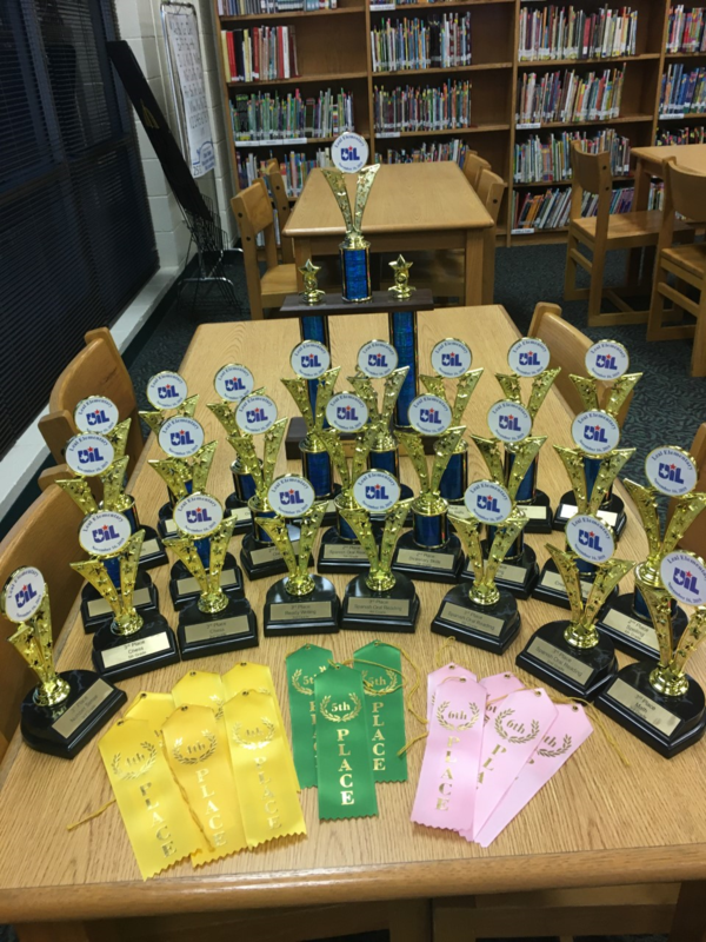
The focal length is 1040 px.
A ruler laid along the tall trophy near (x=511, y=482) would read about 23 cm.
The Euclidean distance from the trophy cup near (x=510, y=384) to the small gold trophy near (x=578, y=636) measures 38 cm.
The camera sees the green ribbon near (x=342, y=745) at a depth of 100 cm.
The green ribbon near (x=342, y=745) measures 5 cm across.
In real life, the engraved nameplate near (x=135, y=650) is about 7 cm long.
